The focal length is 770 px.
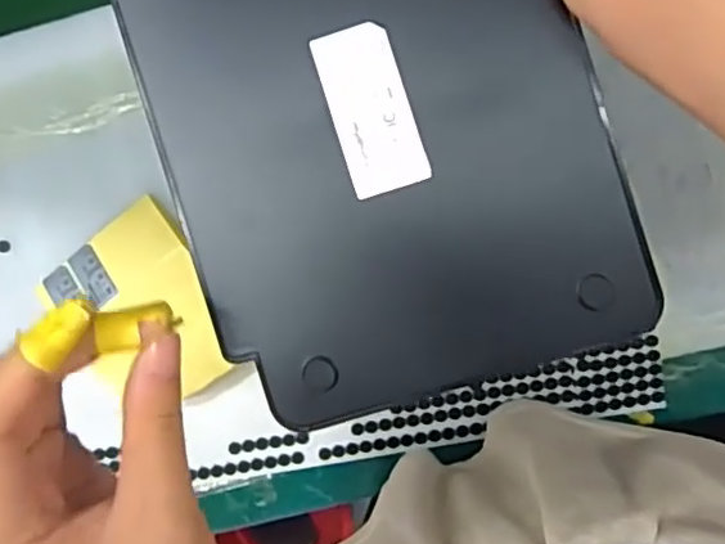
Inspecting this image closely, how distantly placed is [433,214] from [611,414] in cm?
42.1

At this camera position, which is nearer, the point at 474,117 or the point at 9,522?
the point at 9,522

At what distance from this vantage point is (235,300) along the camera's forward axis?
10.14 inches

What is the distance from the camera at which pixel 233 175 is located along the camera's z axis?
0.838 ft

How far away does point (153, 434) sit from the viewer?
0.745ft

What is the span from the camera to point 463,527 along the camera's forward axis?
459 mm

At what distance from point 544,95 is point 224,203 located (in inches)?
4.29

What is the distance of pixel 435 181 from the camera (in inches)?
9.99

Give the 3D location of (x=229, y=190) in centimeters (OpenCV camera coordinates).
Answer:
(-4.5, -2.7, 25.5)

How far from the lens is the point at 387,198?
25.5 cm

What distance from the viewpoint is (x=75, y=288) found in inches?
23.54

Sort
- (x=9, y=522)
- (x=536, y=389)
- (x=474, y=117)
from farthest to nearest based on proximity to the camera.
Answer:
1. (x=536, y=389)
2. (x=474, y=117)
3. (x=9, y=522)

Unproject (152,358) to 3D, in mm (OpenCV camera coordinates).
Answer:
(-63, 25, 228)

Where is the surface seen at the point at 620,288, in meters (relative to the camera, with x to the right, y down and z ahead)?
(0.082, 0.005, 0.255)

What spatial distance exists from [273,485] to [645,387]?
30.1 centimetres

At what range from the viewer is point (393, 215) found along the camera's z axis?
256mm

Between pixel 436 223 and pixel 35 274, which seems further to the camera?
pixel 35 274

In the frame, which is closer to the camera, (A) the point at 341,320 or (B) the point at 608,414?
(A) the point at 341,320

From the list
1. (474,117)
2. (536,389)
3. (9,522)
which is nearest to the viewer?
(9,522)

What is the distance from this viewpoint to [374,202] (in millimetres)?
255

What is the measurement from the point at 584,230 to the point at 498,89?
0.053m

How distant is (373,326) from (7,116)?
1.552 feet

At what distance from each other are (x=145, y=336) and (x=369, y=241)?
8.0 centimetres
